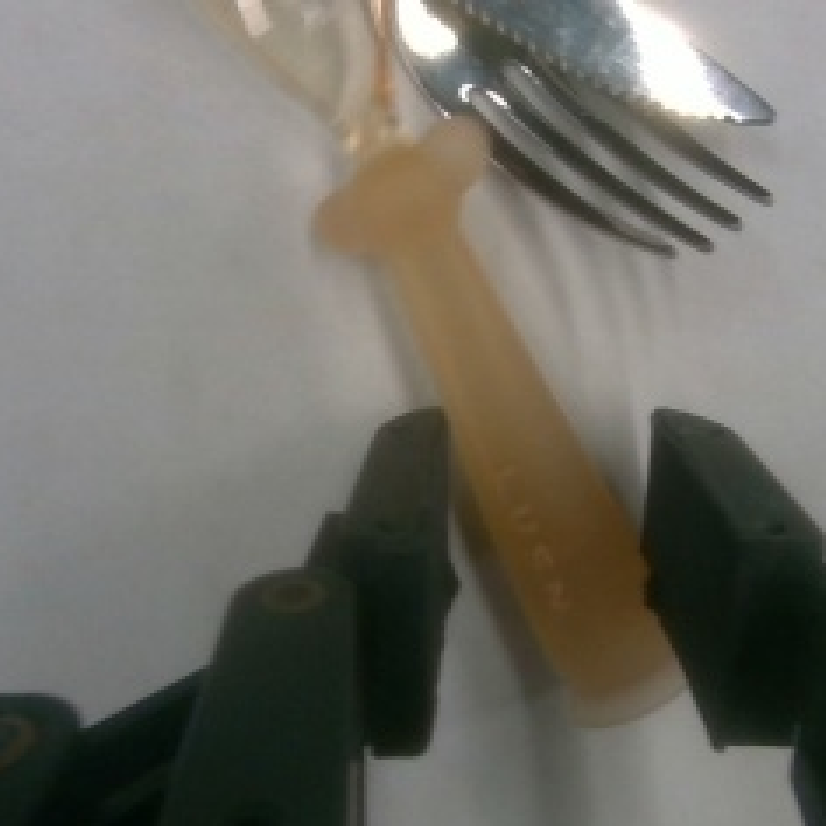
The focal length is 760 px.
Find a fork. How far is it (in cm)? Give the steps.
Location: (474, 71)
Edge pixels: (404, 57), (739, 225)
Size in the image = sqrt((739 - 404)^2 + (225 - 57)^2) = 375 px
True size ≈ 5.6 cm
Depth = focal length * true size / size in the image = 760 * 5.6 / 375 = 11.3 cm
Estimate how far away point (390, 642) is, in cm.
6.9
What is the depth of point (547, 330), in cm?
11.2
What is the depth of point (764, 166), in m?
0.12
